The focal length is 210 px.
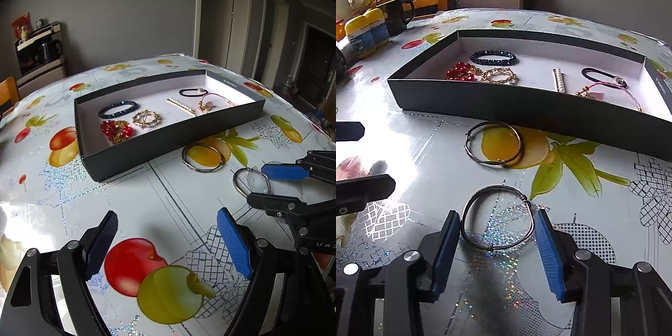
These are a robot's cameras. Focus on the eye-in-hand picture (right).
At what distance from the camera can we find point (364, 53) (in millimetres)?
368

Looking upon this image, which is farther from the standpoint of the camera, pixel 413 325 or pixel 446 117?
pixel 446 117

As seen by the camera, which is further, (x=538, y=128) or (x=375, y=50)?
(x=375, y=50)

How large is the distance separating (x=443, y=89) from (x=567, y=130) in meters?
0.115

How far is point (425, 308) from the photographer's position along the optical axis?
9.6cm

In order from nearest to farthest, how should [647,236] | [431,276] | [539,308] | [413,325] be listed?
[413,325], [431,276], [539,308], [647,236]

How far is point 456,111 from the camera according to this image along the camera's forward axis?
194mm

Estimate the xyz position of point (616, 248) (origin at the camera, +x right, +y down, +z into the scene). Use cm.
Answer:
(7.3, 5.2, 11.6)

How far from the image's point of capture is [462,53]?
296mm

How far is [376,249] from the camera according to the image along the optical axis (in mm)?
118

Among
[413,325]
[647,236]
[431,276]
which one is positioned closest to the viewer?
[413,325]

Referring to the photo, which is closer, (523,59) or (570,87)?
(570,87)

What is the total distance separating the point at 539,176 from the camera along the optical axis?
6.03 inches

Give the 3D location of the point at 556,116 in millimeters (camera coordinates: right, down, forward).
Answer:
(43, -42, 166)

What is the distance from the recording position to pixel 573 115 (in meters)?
0.160

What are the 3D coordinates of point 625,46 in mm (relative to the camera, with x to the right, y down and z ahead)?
(277, -273, 357)

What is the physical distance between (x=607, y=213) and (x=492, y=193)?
0.271ft

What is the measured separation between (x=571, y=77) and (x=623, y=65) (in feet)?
0.315

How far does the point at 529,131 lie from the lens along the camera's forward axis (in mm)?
183

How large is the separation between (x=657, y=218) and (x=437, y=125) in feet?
0.687

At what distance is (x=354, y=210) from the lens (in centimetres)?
9.5

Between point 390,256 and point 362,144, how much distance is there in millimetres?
131

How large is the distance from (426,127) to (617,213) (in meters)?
0.182
